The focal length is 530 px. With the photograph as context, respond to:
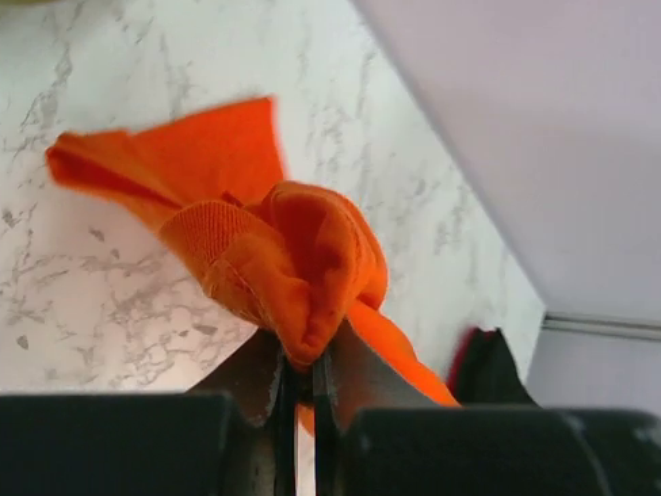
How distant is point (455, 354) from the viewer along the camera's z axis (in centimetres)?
77.4

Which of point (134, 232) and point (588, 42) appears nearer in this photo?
point (134, 232)

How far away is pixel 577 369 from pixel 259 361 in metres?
1.01

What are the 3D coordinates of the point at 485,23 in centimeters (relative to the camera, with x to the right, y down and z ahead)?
(16.7, -24.1, 56.9)

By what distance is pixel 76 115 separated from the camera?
384 millimetres

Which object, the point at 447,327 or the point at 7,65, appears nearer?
the point at 7,65

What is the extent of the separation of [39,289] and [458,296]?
56.8 centimetres

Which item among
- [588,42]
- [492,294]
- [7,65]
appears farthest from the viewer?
[492,294]

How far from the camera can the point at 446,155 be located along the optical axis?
2.480 feet

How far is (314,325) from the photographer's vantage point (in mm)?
112

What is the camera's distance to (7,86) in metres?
0.35

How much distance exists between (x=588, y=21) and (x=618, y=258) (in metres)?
0.42

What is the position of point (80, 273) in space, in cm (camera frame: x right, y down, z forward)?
(-18.6, 1.9, 38.8)

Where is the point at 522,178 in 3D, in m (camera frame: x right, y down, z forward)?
(0.269, -0.098, 0.752)

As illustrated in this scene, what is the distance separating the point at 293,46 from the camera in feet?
1.77

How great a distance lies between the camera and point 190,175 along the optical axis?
446 millimetres

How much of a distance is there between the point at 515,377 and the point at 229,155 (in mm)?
565

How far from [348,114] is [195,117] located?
0.21 metres

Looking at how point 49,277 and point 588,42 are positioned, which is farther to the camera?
point 588,42

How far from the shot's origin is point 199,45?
1.512 ft

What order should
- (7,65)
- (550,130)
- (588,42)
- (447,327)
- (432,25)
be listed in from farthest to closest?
(447,327) → (550,130) → (432,25) → (588,42) → (7,65)

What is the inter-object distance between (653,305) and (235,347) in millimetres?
723

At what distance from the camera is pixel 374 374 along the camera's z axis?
87 millimetres
